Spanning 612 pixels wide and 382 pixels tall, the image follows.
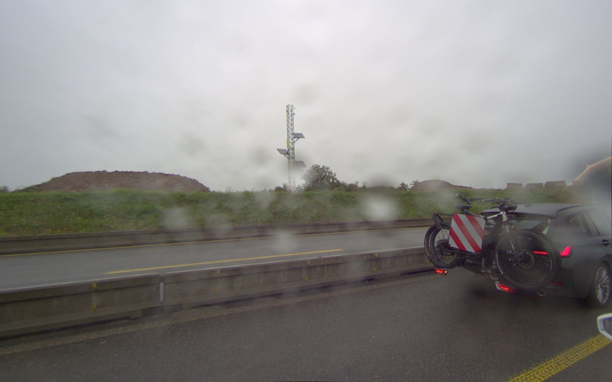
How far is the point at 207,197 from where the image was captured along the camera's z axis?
20.1m

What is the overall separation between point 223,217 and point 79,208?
718 cm

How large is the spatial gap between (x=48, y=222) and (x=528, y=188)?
4831 centimetres

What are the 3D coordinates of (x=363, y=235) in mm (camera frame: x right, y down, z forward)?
(843, 628, 4825)

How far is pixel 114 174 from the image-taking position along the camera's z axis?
28.4 m

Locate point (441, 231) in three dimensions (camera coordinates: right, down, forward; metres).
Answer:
(1.92, 0.52, 4.52)

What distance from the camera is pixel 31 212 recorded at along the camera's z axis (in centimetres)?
1513

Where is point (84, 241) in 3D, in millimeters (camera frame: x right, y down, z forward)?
(-6942, 1441, 9729)

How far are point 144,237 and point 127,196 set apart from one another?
30.1 feet

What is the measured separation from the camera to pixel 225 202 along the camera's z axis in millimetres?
19881

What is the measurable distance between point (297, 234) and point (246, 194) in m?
9.73

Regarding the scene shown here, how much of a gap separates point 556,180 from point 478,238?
6048 centimetres

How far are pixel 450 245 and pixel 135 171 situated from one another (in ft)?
104

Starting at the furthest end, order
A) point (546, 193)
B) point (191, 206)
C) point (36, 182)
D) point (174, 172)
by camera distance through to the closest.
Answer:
point (546, 193) > point (174, 172) > point (36, 182) > point (191, 206)

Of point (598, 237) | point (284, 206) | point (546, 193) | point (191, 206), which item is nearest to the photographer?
point (598, 237)

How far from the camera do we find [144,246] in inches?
401

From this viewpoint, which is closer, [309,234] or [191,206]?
[309,234]

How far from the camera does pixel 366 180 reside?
4776cm

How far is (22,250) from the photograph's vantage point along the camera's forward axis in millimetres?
8933

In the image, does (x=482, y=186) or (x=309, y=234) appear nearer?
(x=482, y=186)

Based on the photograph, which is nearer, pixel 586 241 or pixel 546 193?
pixel 586 241

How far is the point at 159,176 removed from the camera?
29.7 meters

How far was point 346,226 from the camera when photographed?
1470 cm
